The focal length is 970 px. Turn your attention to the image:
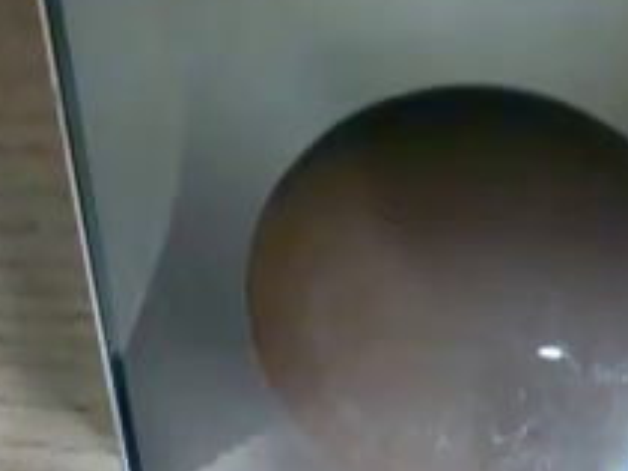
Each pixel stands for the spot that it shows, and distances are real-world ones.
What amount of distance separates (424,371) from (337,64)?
0.03 meters

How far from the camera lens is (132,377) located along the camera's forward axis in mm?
108

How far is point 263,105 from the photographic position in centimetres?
9.4

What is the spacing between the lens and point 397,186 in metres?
0.09

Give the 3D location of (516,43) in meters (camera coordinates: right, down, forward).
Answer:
(0.018, -0.017, 0.087)

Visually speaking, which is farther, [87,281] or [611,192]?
[87,281]

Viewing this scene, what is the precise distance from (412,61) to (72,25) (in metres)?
0.03

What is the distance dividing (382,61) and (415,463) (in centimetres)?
4.4

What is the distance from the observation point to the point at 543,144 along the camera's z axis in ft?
0.29

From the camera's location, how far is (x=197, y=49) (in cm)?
9.4

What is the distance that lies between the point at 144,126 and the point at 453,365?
0.04m

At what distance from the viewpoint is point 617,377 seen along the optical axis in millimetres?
96

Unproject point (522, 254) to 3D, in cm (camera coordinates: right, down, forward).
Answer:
(2.1, 0.2, 9.4)

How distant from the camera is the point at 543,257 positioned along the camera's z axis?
0.09m

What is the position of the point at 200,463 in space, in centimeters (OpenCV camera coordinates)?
(-1.2, 2.5, 11.0)

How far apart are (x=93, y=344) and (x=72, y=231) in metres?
0.01

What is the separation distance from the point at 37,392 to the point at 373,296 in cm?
4.4

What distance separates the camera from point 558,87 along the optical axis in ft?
0.29

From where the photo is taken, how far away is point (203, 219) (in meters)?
0.10
